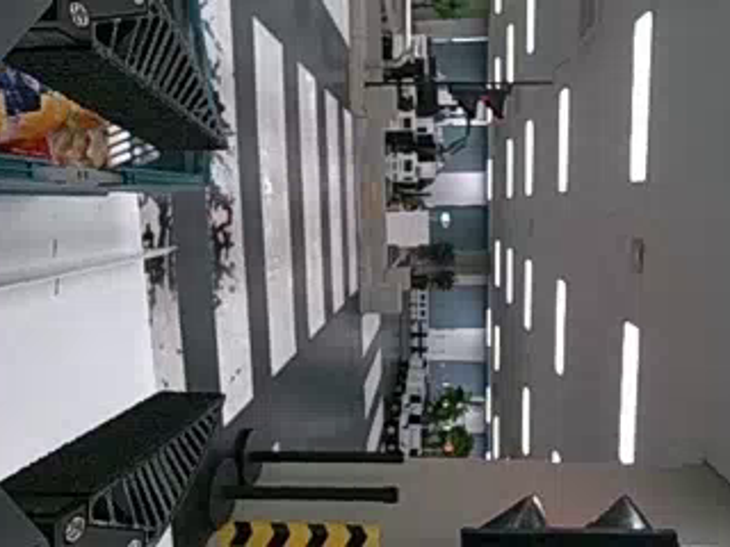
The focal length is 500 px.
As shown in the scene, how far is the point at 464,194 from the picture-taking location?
12.906 m

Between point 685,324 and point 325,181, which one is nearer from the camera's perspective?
point 685,324

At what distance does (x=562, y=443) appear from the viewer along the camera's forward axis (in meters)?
6.062

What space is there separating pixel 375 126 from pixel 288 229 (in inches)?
170.20

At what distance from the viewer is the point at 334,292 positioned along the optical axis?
510.8cm

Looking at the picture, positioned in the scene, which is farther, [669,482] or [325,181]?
[325,181]

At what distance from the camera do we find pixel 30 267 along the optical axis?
0.458 m

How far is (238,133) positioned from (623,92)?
3316 millimetres

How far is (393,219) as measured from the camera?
8685 millimetres

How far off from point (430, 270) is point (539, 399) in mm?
6302

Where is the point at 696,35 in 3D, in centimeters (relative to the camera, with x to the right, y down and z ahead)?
(206.8, -149.0, 290.8)

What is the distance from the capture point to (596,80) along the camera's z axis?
15.795 ft

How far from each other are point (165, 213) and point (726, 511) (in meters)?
2.998

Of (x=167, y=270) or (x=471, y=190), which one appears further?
(x=471, y=190)

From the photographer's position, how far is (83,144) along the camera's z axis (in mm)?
395

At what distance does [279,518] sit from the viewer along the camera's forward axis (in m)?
2.542

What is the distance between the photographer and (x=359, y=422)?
6.505 metres

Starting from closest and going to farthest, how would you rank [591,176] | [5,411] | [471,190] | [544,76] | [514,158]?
[5,411], [591,176], [544,76], [514,158], [471,190]

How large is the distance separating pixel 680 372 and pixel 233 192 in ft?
9.885

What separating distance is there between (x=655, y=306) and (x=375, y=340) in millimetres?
5145

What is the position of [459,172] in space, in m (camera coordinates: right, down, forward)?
(2.505, -2.671, 12.842)

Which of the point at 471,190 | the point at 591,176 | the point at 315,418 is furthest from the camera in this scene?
the point at 471,190

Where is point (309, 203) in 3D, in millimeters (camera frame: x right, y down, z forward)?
(-460, -588, 4217)
